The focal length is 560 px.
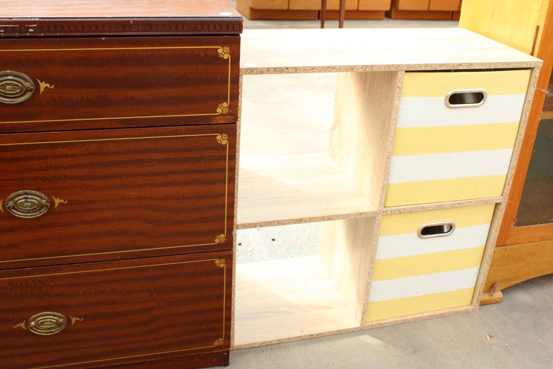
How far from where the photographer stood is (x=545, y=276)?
84.0 inches

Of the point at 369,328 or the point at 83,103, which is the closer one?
the point at 83,103

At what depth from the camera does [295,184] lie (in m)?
1.71

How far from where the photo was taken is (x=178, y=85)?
1222mm

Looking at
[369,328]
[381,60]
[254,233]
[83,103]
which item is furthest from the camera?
[254,233]

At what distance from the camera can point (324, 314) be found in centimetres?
183

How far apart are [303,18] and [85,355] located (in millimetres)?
5104

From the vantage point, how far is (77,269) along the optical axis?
1.36 meters

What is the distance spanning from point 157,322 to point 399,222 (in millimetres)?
741

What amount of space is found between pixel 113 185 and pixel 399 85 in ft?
2.46

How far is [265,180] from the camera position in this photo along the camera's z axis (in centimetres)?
172

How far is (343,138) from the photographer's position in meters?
1.81

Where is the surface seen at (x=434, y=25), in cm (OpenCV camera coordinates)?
(169, -170, 599)

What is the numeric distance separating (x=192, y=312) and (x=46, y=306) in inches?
14.4

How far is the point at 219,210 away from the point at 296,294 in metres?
0.64

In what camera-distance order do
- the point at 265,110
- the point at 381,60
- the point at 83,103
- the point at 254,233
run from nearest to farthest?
the point at 83,103, the point at 381,60, the point at 254,233, the point at 265,110

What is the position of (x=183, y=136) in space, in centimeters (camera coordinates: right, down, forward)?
(-21, -11, 128)

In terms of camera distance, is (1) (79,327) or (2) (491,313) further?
(2) (491,313)

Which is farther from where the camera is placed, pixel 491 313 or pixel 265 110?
pixel 265 110

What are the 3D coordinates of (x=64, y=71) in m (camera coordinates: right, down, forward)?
(-0.43, -0.23, 1.15)

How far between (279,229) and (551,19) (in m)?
1.28

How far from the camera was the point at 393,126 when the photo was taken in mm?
1487

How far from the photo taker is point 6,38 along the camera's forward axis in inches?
42.9
